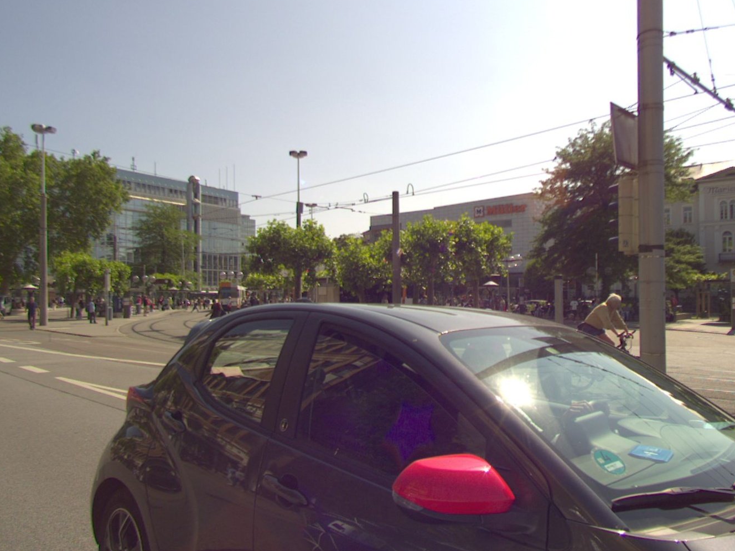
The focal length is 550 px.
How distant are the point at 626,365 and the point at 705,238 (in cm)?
6460

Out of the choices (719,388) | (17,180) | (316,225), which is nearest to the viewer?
(719,388)

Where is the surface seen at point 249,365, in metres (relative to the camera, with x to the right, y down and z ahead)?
(-2.78, 2.09, 13.39)

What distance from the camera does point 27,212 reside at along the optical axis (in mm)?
53919

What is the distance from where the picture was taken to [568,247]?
140 ft

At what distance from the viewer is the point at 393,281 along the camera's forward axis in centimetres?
2654

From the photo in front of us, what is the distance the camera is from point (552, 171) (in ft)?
135

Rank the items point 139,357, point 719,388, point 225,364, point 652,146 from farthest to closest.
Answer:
point 139,357
point 225,364
point 719,388
point 652,146

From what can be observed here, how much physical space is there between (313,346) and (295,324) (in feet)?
49.2

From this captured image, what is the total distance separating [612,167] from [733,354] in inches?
1185

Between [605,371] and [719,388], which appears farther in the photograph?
[719,388]

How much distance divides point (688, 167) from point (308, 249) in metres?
29.0

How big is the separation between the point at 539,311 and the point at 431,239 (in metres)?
24.8

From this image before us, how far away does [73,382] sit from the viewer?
10396 millimetres

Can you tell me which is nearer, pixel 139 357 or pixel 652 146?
pixel 652 146

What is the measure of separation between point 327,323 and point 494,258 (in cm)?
1020

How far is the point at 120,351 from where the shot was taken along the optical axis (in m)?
18.0

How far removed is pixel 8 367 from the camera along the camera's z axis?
43.8 feet

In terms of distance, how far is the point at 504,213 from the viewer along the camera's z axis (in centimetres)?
7741

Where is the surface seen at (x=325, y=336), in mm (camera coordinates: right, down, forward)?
(-1790, 2590, 24236)

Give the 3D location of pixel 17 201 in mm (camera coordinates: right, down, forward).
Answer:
(-30796, -6333, 51896)

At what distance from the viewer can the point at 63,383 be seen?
10.4m

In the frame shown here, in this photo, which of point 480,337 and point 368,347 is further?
point 480,337
